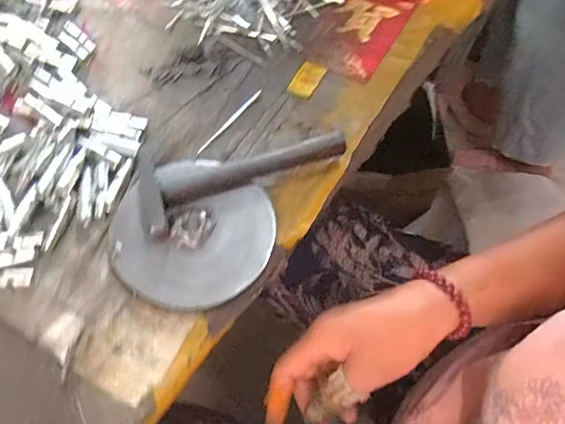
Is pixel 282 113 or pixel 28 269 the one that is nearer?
pixel 28 269

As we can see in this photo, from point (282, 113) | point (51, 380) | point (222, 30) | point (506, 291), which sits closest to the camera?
point (51, 380)

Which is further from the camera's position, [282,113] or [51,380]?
[282,113]

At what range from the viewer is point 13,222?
35.2cm

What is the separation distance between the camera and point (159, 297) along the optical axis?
0.323 meters

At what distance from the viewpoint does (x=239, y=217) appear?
0.364 m

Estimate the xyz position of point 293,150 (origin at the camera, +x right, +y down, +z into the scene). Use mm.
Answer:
(9, -53, 391)

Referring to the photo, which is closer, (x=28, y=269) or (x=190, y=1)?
(x=28, y=269)

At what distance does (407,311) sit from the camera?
1.141 ft

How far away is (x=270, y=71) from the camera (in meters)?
0.467

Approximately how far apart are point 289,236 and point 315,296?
149 mm

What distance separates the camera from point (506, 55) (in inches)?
31.53

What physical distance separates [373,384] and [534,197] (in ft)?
2.121

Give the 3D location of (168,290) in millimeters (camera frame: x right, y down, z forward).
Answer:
(-83, 57, 326)

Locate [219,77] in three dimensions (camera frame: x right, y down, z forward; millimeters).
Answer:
(-64, -135, 457)

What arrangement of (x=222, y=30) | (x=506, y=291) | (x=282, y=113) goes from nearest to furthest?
(x=506, y=291)
(x=282, y=113)
(x=222, y=30)

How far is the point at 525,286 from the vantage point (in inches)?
14.50

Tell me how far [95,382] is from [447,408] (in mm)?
268

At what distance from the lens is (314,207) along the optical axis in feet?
1.252

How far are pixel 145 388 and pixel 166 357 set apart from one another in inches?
0.92

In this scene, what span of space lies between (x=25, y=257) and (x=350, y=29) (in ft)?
1.270

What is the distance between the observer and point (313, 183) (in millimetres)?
388

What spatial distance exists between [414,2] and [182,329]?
1.403ft
